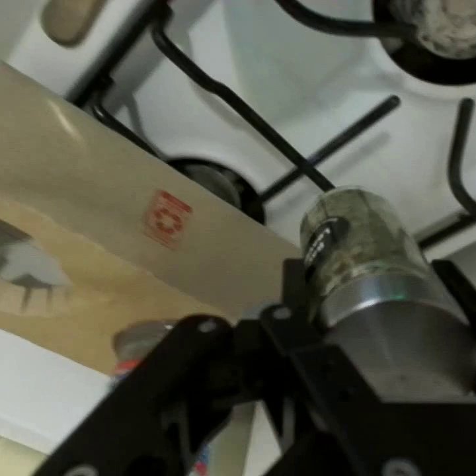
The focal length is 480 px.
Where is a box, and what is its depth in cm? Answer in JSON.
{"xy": [94, 211], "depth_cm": 22.7}
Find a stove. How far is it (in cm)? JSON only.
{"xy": [419, 146], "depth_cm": 30.8}
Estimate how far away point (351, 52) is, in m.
0.28
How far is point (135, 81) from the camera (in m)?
0.30
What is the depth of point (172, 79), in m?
0.30
